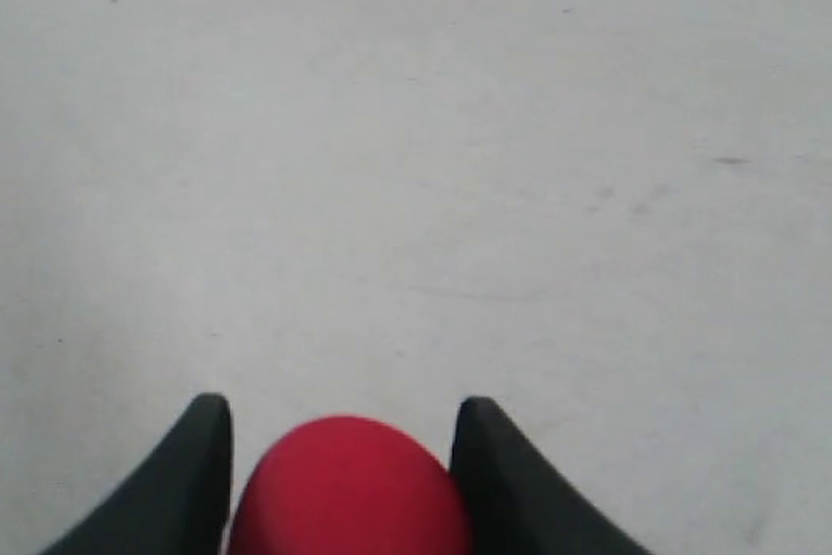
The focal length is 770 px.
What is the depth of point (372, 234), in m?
0.303
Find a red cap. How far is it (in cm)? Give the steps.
Pixel: (347, 533)
Opposite edges: (229, 536), (468, 536)
Size in pixels = 468 - 229 = 239 px
Real size ≈ 3.0 cm
Depth = focal length * real size / size in pixels = 770 * 3.0 / 239 = 9.7 cm
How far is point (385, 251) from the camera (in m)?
0.297
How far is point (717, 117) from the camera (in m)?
0.247
